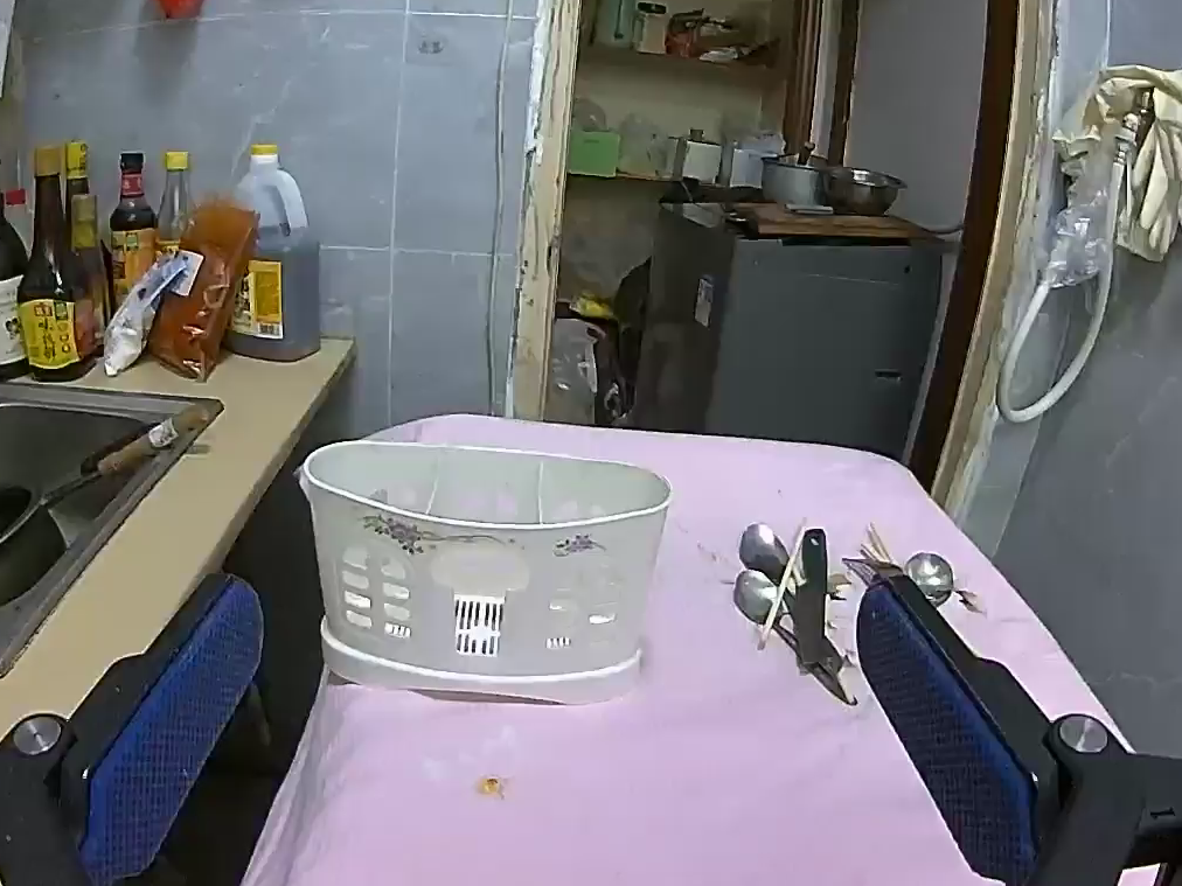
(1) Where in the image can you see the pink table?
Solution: (631,849)
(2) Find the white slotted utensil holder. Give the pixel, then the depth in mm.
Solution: (488,567), 341 millimetres
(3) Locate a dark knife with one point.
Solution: (811,593)
